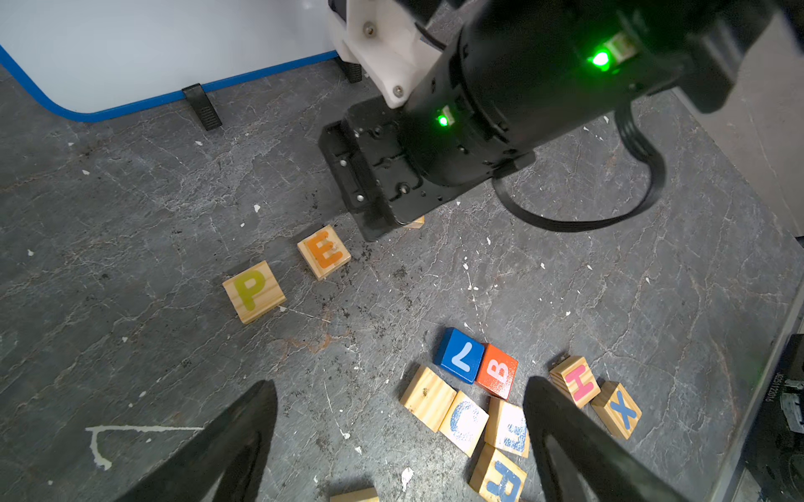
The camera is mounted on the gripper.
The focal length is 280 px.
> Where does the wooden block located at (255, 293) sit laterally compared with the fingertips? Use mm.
99 to the left
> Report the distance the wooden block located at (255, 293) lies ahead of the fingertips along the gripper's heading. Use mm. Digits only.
93
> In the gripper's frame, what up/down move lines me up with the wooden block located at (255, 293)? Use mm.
29 down
